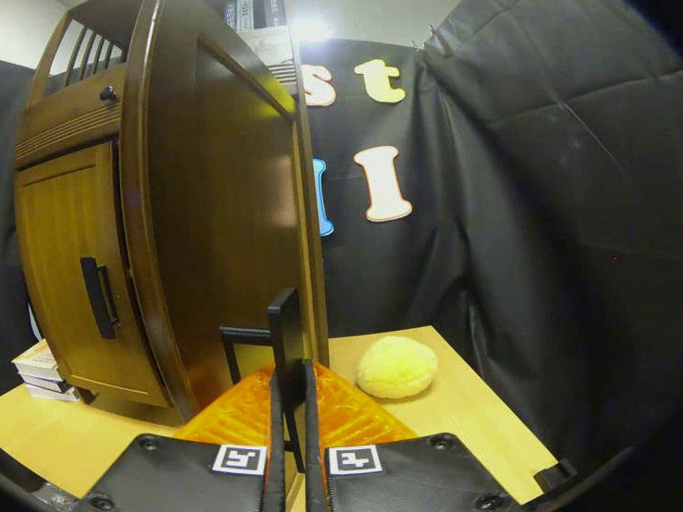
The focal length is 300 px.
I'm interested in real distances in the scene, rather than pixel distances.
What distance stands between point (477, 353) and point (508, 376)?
0.165m

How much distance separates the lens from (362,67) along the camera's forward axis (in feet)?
3.359

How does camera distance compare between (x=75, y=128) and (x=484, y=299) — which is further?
(x=484, y=299)

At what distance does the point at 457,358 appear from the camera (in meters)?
0.682

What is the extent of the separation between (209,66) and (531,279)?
0.889 metres

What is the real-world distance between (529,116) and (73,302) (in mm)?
1084

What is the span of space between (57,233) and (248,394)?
46.4cm

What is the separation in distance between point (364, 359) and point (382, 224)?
24.75 inches

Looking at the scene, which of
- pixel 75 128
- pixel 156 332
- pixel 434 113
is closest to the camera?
pixel 156 332

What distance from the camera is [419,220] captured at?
3.655 feet

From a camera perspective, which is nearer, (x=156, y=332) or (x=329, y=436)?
(x=329, y=436)

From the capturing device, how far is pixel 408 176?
1.082 metres

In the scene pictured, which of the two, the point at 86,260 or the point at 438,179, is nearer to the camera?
the point at 86,260

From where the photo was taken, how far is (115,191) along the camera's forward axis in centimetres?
31.5

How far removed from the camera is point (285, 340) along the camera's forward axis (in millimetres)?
120

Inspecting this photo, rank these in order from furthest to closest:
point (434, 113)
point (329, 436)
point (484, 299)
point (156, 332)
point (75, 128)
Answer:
point (434, 113)
point (484, 299)
point (75, 128)
point (156, 332)
point (329, 436)

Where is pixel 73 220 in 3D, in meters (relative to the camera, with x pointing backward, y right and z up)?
(-0.309, -0.399, 0.055)

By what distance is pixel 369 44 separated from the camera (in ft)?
3.396

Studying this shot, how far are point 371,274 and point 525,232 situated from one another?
0.598 m

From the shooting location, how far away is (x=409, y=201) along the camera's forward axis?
3.602 feet

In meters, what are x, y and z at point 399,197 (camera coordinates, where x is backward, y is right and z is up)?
(-1.089, 0.224, 0.246)

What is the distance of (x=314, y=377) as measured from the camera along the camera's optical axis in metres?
0.127

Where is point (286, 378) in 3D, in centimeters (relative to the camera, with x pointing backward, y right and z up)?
(-11.6, -2.2, -6.0)
